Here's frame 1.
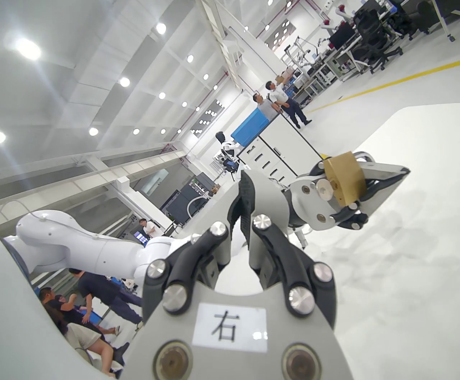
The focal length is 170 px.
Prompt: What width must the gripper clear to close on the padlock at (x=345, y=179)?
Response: 31 mm

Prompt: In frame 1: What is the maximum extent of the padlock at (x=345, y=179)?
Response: 47 mm

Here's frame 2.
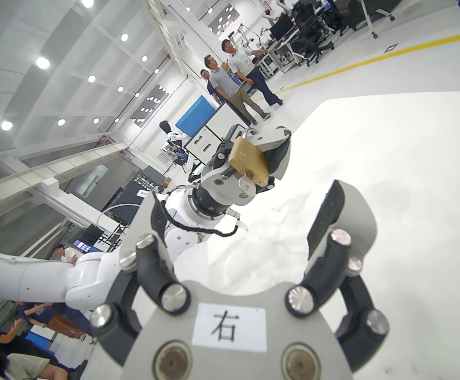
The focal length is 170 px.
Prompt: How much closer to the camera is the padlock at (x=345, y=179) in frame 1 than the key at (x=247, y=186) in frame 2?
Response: 39 mm

